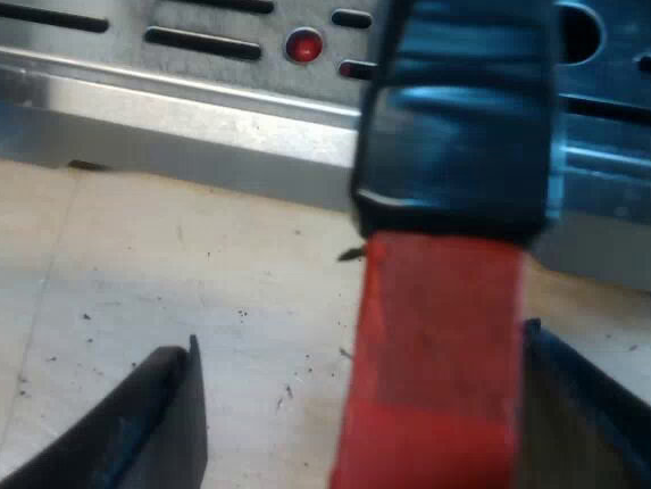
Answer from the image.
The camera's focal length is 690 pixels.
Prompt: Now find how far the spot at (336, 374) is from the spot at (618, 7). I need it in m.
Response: I get 0.143 metres.

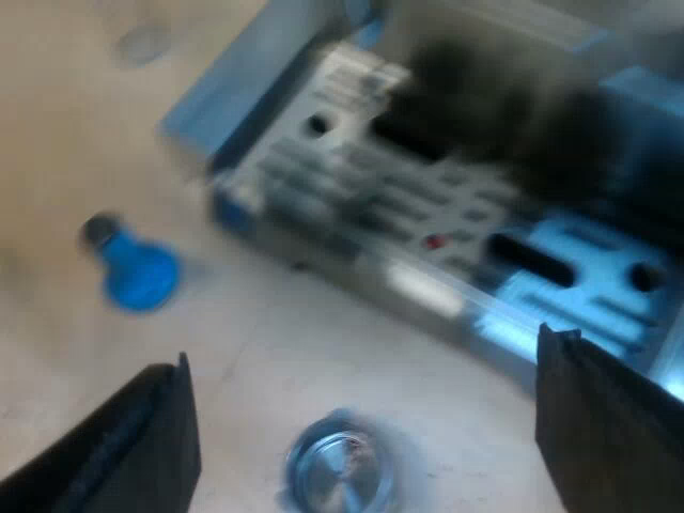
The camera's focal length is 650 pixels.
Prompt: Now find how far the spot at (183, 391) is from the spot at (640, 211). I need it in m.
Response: I get 0.340 metres.

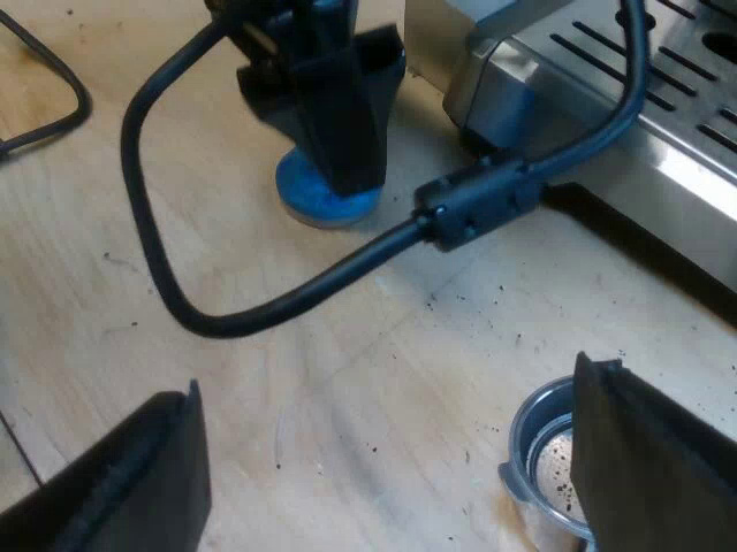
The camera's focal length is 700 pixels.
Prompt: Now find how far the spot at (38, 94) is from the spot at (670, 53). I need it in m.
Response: I get 0.322 metres.

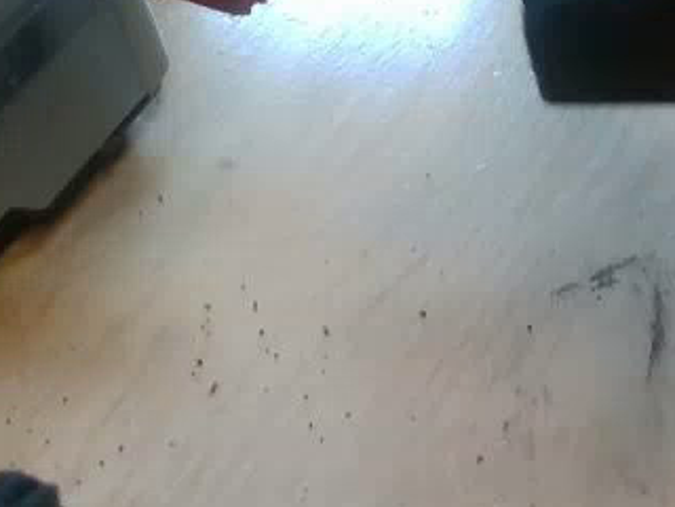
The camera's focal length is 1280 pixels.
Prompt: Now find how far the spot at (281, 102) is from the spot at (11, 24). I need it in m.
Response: I get 0.098 metres.

